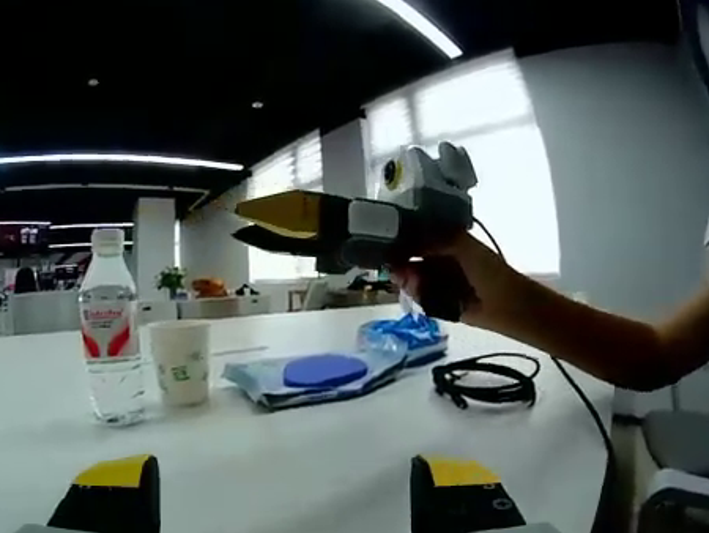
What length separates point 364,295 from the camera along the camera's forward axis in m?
2.81

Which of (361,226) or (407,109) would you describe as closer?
(361,226)

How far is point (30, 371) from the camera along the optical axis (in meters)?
0.33

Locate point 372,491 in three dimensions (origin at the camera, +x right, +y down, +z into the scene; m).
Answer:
(0.017, 0.134, 0.170)

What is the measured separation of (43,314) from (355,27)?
313.3 cm

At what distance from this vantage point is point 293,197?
0.642 ft

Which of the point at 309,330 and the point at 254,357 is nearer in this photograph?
the point at 254,357

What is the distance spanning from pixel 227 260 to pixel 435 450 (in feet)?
18.35

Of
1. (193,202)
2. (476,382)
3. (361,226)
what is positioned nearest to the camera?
(361,226)

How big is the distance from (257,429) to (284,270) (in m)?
4.36

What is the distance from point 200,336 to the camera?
0.31 m

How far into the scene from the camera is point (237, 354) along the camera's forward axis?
564mm

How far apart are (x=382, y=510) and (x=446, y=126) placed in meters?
3.06

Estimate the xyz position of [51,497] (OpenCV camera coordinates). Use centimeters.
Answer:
(-17.5, 13.5, 9.8)

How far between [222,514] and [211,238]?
6102 mm

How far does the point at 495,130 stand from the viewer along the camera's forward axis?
239.9 cm

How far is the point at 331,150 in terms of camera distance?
3841 mm

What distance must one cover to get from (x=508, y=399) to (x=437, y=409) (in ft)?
0.25

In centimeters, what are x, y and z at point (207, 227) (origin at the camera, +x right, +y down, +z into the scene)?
(-268.1, -76.0, 572.9)

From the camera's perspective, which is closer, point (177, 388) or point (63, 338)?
point (177, 388)

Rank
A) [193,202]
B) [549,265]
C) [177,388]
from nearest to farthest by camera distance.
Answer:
[177,388] → [549,265] → [193,202]

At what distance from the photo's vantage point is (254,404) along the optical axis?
1.042ft

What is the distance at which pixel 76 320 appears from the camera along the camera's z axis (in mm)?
1299
